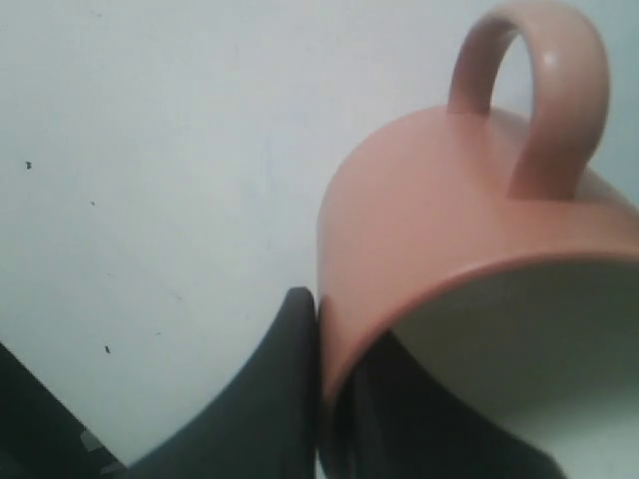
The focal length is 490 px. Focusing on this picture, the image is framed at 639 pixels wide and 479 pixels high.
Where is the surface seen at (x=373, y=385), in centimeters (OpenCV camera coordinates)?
(0.9, 2.8, 8.3)

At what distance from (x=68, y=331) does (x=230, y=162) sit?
11.6 centimetres

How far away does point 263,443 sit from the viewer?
2.65 inches

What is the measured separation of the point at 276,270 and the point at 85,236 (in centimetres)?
8.4

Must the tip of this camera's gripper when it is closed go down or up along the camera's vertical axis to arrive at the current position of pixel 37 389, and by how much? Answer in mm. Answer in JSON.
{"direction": "down", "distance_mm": 54}

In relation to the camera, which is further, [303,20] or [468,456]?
[303,20]

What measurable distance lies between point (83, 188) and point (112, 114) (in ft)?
0.115

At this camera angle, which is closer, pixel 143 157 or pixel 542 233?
pixel 542 233

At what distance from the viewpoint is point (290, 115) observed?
198 mm

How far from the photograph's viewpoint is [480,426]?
0.069 m

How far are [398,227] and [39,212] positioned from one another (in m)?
0.177

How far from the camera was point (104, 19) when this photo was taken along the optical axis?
187 mm

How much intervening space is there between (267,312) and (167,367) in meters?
0.059

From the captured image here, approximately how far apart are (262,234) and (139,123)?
0.068m

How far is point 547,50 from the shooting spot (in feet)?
0.253

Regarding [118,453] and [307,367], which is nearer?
[307,367]

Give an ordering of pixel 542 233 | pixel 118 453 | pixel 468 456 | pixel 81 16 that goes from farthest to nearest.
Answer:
pixel 118 453 → pixel 81 16 → pixel 542 233 → pixel 468 456

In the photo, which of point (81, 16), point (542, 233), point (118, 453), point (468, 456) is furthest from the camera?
point (118, 453)

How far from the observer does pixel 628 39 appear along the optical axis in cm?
19.3

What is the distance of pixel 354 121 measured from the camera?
0.199 m

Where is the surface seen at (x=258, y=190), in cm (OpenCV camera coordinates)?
(-2.6, -1.2, 20.9)

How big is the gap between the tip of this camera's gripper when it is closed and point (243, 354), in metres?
0.130

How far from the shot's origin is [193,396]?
0.249m

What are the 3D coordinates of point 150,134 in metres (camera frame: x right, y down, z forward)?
(-0.068, -0.034, 0.201)

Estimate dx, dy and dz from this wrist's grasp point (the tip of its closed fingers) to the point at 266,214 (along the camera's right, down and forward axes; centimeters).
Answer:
(-2.4, -3.6, 9.3)

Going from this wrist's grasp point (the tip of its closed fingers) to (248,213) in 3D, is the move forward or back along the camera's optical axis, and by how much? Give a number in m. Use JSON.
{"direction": "forward", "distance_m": 0.093}

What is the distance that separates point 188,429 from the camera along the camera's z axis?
73 mm
